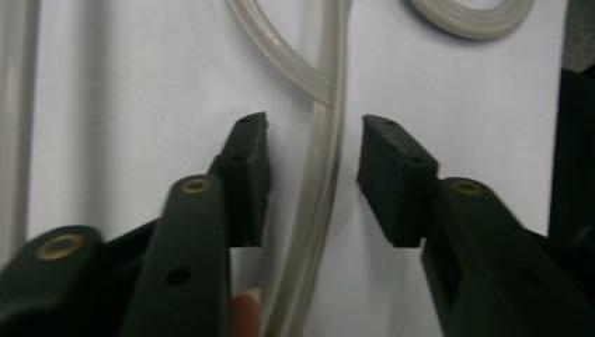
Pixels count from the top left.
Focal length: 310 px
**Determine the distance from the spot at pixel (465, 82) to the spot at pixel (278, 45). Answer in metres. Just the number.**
0.076

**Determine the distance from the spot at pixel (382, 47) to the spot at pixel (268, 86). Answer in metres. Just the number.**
0.049

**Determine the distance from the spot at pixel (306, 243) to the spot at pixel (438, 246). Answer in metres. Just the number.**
0.044

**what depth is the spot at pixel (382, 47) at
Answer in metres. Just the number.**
0.122

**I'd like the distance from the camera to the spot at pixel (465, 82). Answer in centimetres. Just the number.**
12.2

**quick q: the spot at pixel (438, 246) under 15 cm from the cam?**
yes

